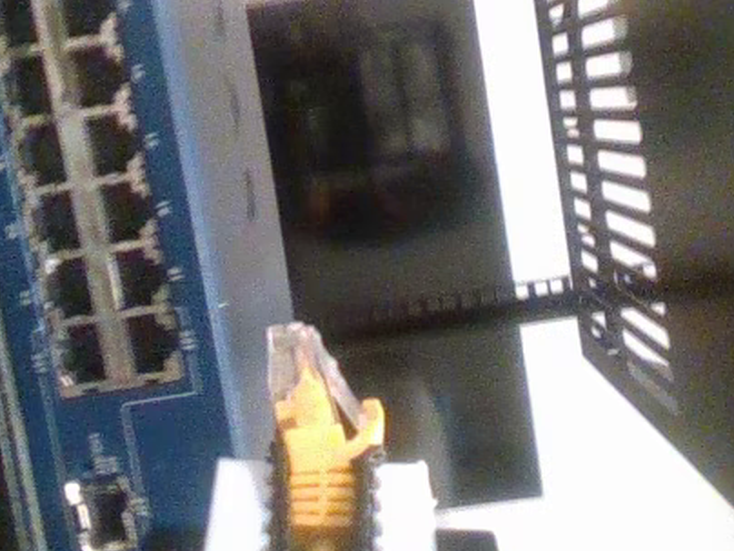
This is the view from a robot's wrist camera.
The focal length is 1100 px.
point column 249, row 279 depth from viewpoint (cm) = 32
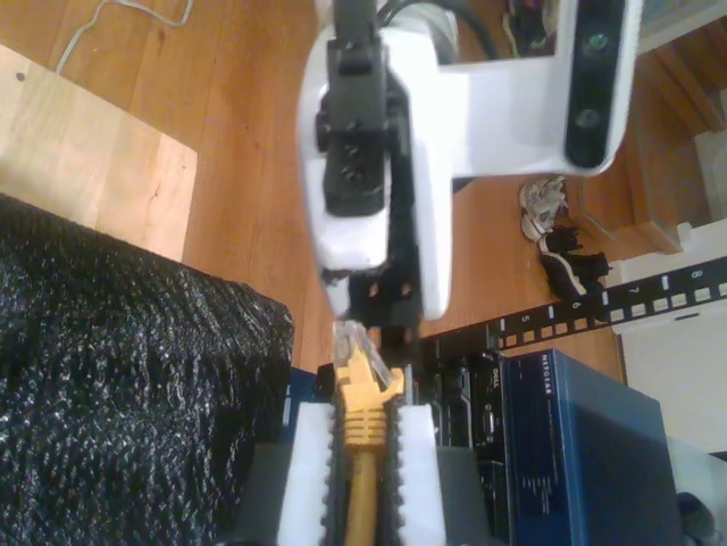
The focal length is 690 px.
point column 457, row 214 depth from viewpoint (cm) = 267
